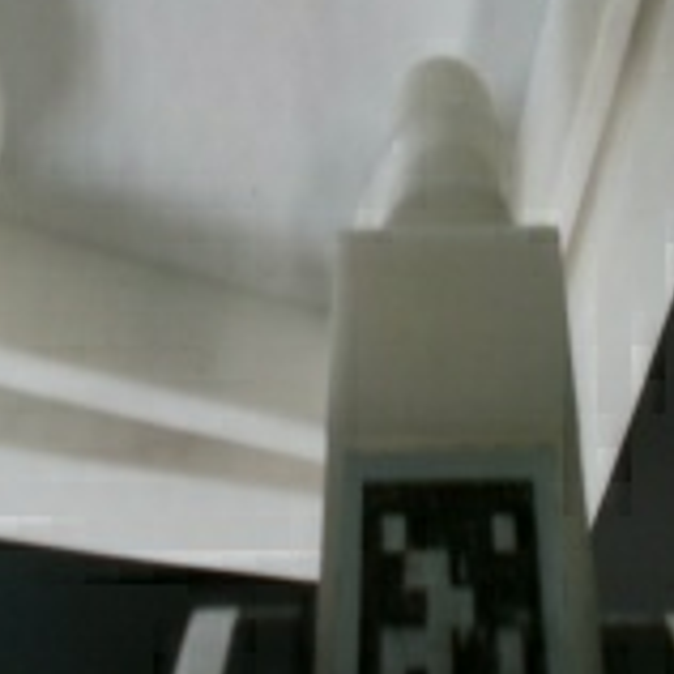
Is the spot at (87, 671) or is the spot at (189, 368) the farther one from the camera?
The spot at (87, 671) is farther.
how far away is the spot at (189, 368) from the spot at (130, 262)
25 millimetres
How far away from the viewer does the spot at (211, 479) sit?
The spot at (211, 479) sits about 172 millimetres away.
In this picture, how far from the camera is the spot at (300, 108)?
Looks like 163 millimetres.
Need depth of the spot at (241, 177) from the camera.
I'd estimate 170 millimetres.
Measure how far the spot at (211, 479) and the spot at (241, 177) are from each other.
Roughly 43 millimetres.
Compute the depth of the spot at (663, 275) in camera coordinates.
Its depth is about 143 millimetres.
